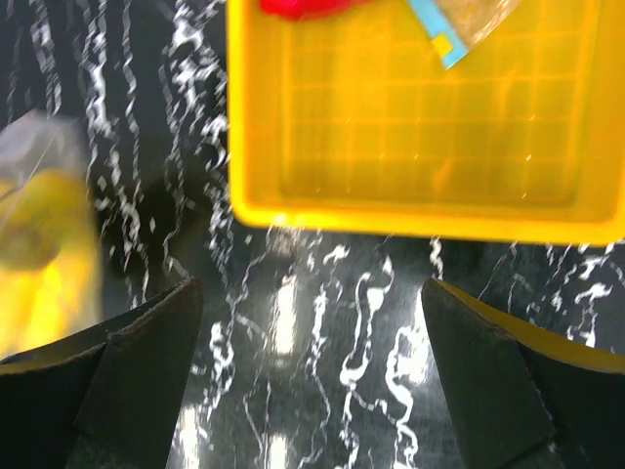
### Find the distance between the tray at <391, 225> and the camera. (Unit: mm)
243 millimetres

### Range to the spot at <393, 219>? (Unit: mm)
242 millimetres

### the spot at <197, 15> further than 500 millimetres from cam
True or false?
false

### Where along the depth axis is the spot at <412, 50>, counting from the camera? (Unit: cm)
27.6 centimetres

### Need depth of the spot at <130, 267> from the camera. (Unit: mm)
384 millimetres

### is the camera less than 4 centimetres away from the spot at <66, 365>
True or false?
false

